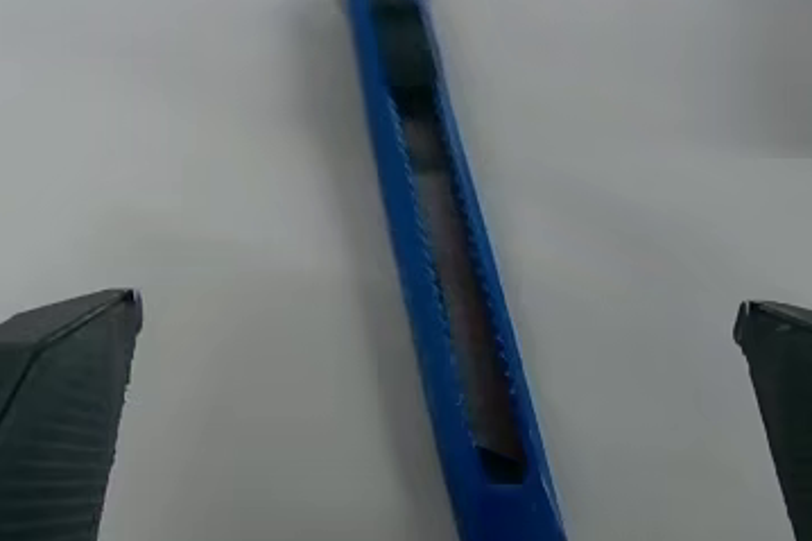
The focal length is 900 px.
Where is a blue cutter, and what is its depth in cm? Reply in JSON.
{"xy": [480, 408], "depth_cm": 12.0}
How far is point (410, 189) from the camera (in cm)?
13.7
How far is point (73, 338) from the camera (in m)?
0.081
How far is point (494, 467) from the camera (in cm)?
11.7
